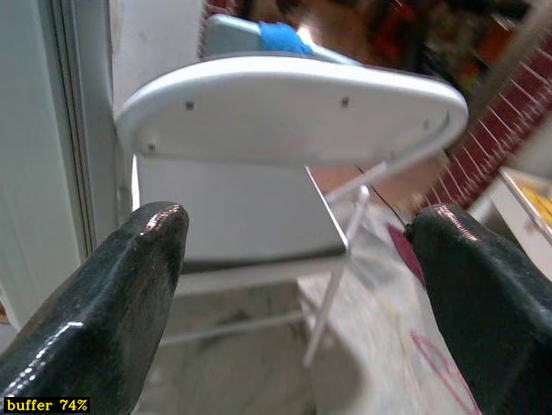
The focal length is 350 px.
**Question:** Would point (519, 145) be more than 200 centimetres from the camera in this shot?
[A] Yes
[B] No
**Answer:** [B]

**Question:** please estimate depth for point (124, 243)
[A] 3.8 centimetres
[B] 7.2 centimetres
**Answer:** [B]

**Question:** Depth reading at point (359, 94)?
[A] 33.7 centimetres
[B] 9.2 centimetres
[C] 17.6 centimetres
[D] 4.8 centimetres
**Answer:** [A]

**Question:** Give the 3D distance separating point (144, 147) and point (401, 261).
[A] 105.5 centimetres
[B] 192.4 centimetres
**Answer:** [A]

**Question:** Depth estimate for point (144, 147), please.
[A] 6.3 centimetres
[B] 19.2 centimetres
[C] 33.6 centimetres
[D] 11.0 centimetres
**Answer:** [C]

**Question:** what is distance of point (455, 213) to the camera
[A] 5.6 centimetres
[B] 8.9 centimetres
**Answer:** [B]

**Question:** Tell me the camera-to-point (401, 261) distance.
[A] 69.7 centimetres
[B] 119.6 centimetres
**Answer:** [B]

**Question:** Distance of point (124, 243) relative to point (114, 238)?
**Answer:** 0.4 centimetres

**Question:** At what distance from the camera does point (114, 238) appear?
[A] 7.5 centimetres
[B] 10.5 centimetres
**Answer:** [A]

